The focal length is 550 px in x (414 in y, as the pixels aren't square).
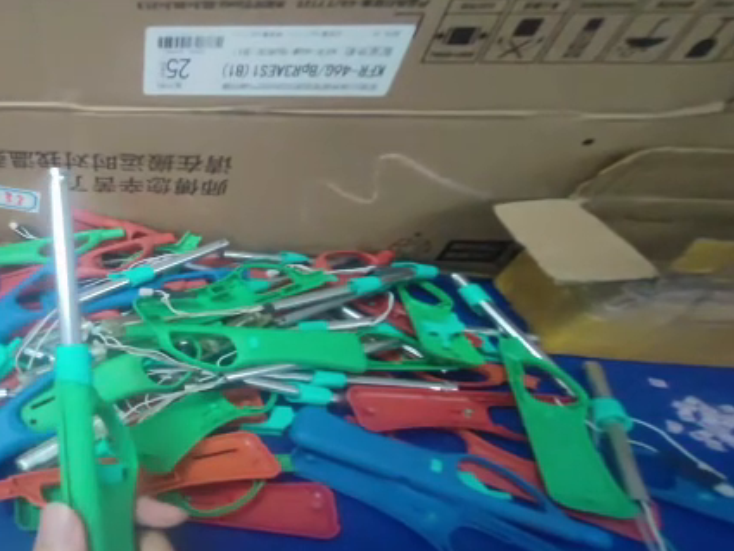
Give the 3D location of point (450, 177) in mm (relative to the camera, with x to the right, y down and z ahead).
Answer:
(49, -88, 456)

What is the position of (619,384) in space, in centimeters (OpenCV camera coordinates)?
(15.0, 9.8, 47.9)

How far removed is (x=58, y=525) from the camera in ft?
0.54

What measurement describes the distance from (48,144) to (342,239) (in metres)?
0.25

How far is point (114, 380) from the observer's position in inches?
11.94

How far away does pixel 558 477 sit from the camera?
365mm

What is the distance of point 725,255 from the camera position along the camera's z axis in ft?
1.33

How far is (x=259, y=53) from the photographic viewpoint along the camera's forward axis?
33.6 centimetres

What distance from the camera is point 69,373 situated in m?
0.19

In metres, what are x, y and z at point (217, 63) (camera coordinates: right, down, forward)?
(-0.081, -0.164, 0.333)

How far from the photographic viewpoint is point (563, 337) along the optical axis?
1.565 feet

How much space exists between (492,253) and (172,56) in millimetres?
334

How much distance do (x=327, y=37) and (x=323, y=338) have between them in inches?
8.94

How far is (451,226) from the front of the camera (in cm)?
50.1

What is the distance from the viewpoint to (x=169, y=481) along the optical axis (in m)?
0.26

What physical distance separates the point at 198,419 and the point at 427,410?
5.44 inches
